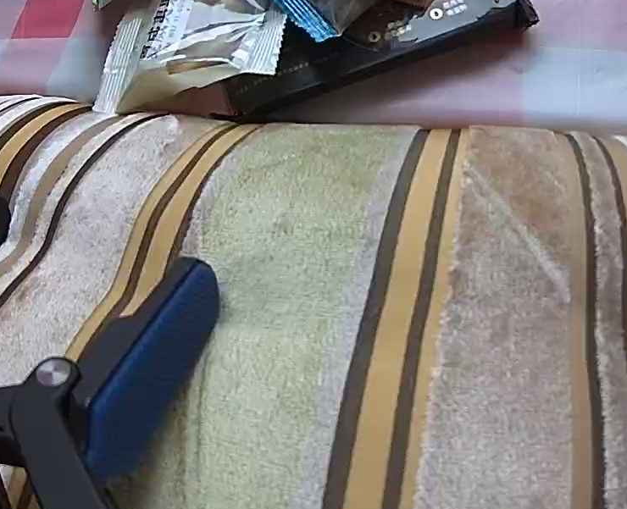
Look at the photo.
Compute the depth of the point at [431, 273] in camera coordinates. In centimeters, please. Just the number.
11.2
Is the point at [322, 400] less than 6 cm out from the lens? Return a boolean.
false
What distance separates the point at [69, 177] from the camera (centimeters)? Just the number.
15.5
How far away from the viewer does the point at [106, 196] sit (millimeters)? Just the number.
148
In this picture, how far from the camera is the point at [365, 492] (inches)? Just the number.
3.6
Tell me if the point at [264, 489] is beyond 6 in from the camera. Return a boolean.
false
